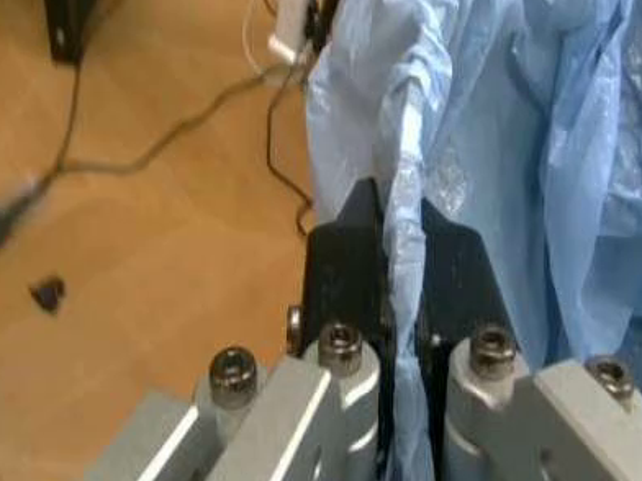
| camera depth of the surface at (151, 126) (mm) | 1134 |
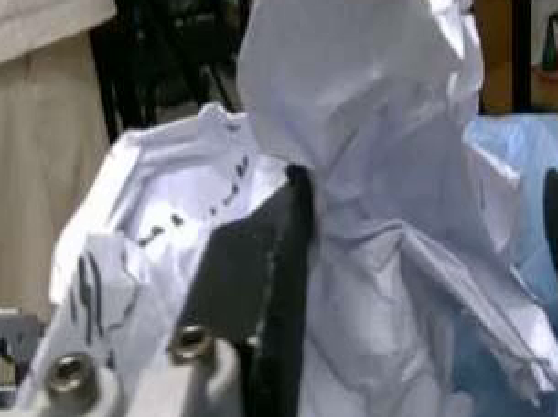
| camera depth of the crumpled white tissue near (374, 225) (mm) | 143 |
